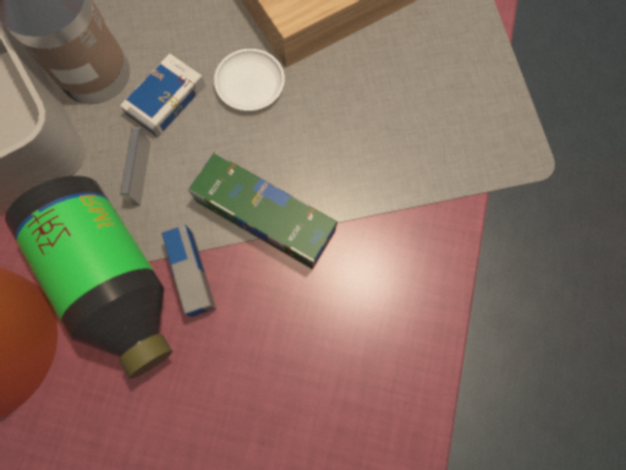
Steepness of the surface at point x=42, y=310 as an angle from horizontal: 86°
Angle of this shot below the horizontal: 75°
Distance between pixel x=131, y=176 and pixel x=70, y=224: 0.063 meters
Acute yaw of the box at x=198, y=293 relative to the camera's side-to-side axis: 70°
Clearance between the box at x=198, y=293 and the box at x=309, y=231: 0.021 meters
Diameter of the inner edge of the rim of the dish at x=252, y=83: 0.053 meters
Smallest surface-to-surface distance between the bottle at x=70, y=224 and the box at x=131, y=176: 0.008 meters
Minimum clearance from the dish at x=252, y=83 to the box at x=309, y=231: 0.048 meters
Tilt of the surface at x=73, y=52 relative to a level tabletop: 90°
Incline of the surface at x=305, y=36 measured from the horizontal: 89°
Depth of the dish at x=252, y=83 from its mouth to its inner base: 0.007 meters
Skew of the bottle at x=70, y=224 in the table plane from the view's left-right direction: 54°
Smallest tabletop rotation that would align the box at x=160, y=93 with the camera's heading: 34°
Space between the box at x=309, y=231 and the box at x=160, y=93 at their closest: 0.056 meters
